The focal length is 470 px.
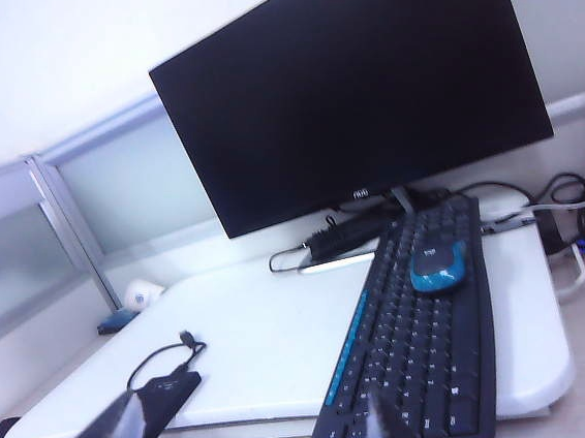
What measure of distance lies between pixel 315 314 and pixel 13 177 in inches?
31.00

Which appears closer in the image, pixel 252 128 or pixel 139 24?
pixel 252 128

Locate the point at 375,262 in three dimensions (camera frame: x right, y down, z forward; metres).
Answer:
(0.110, 0.058, 0.621)

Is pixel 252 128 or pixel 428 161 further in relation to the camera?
pixel 252 128

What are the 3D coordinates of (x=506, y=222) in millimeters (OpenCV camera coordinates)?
(284, 5, 620)

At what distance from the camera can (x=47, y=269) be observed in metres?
1.067

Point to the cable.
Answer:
[198,348]

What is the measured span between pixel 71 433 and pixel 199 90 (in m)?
0.522

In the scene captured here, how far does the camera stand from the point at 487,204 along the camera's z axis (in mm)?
701

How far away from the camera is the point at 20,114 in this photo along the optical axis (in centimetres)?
108.1

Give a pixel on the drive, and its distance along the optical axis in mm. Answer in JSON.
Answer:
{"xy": [168, 393], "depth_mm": 556}

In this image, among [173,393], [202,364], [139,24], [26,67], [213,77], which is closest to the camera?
[173,393]

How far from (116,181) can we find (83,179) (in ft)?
0.304

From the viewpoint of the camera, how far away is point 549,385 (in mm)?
347

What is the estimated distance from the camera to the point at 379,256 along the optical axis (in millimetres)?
633

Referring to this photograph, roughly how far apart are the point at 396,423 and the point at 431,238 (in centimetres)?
54.7

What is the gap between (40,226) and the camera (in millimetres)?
1080

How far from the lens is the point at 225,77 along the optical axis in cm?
74.2

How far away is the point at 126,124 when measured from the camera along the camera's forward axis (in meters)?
0.966
